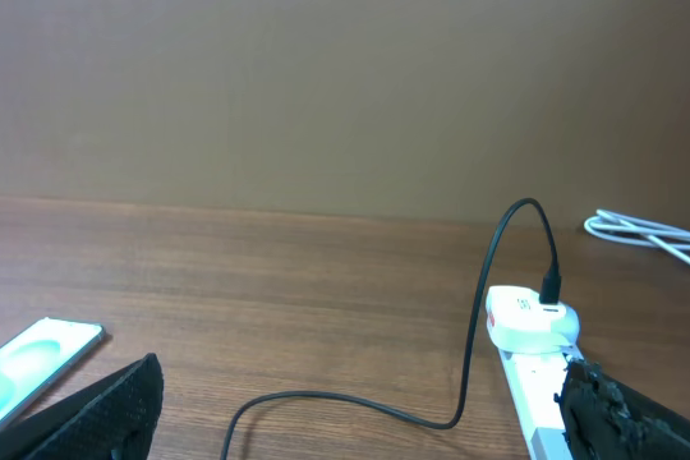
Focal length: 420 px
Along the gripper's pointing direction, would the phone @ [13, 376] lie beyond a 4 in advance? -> Yes
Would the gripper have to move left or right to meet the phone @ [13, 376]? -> Left
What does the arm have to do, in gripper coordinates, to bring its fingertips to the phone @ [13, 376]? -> Left by 10.7 in / down by 6.5 in / forward by 6.6 in
